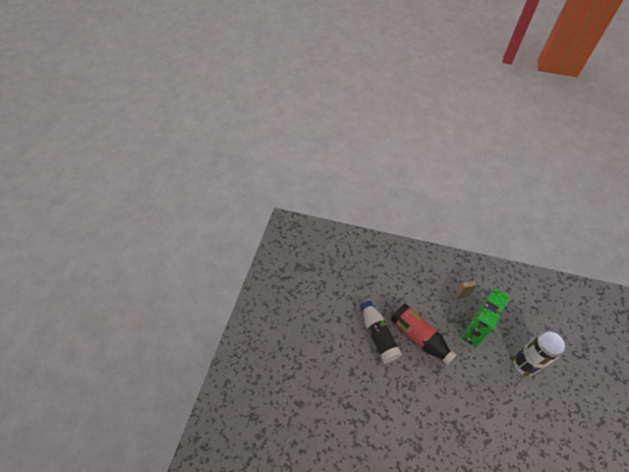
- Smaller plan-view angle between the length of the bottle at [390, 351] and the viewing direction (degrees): 22
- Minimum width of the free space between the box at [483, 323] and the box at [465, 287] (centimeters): 4
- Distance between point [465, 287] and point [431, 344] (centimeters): 16
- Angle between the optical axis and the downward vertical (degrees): 34
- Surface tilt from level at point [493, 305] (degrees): 1
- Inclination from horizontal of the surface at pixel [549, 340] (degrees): 0
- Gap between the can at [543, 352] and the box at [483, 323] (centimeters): 8
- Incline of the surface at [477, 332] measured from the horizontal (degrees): 90
